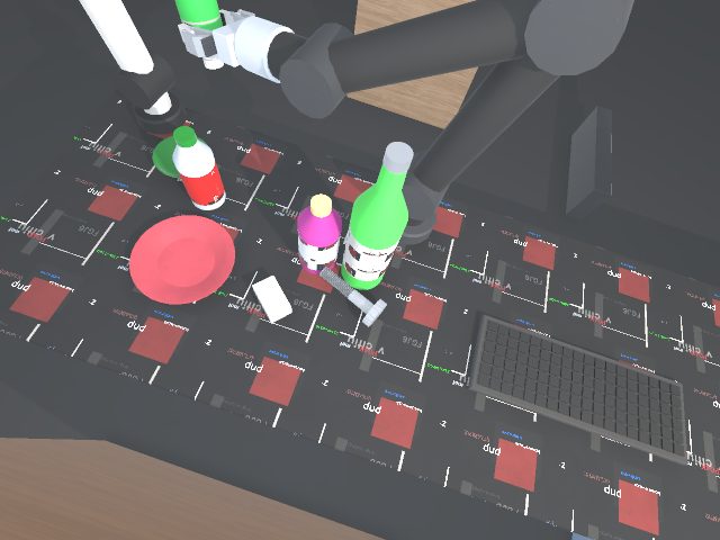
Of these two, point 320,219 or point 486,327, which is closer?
point 320,219

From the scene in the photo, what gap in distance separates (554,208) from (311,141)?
1227mm

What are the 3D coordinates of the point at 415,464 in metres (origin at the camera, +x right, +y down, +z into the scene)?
(0.081, 0.284, 0.554)

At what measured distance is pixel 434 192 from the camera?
0.584 meters

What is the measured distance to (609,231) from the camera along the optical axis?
1.832 metres

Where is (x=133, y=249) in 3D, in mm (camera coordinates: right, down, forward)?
(-368, -34, 615)

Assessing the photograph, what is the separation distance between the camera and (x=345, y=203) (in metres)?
0.730

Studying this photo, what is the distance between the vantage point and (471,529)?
123.5 cm

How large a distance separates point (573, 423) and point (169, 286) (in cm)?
67.8

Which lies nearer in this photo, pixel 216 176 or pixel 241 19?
pixel 241 19

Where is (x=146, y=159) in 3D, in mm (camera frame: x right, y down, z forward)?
(-402, -209, 714)

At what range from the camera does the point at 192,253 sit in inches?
25.29

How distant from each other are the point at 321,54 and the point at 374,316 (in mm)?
364

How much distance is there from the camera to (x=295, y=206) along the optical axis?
71.2 centimetres

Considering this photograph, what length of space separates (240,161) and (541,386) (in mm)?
673

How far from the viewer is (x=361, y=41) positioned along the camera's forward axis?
0.420 metres

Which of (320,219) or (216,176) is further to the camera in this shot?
(216,176)

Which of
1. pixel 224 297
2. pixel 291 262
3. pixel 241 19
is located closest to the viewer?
pixel 241 19

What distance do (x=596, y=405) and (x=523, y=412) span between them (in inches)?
4.68

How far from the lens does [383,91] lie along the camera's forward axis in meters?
1.889

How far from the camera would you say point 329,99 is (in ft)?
1.496

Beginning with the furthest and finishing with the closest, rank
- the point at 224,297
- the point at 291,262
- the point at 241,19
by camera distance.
the point at 291,262
the point at 224,297
the point at 241,19

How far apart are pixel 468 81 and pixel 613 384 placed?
4.930 feet
